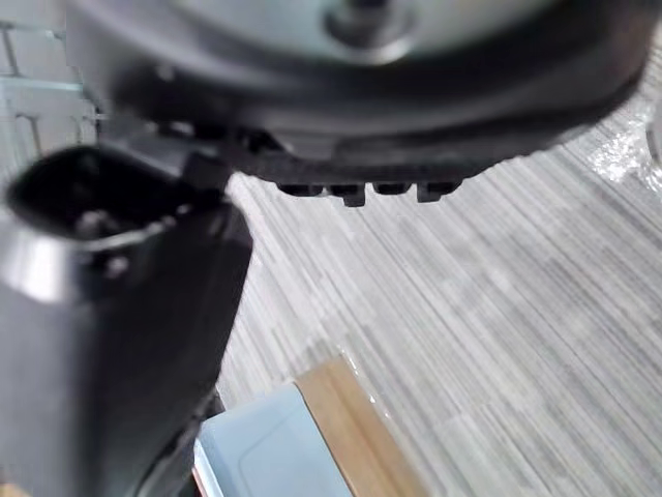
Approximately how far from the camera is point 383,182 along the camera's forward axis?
0.07 metres

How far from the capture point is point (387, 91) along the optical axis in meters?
0.05

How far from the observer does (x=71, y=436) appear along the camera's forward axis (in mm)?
45

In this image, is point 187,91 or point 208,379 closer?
point 187,91

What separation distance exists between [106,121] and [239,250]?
28mm

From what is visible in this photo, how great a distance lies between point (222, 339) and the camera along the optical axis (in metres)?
0.07

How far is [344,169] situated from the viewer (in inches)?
2.51

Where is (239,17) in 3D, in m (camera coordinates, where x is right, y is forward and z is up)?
(-0.014, 0.042, 0.033)

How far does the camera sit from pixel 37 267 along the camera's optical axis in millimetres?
36

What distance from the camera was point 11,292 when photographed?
0.04 m

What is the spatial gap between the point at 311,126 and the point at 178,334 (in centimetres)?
4.2

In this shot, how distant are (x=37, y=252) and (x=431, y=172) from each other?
0.211 feet

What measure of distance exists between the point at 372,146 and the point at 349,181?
0.02 metres

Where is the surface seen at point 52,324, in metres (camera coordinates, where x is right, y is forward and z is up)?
(-0.035, 0.038, -0.008)

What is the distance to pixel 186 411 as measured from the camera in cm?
6.6

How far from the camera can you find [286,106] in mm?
48

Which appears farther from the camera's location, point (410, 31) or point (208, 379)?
point (208, 379)

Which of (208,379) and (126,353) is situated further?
(208,379)

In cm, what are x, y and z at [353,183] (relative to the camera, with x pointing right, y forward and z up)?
(0.4, 7.4, 1.7)

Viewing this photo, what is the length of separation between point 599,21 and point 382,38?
31 mm

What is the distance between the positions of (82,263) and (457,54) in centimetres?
5.7
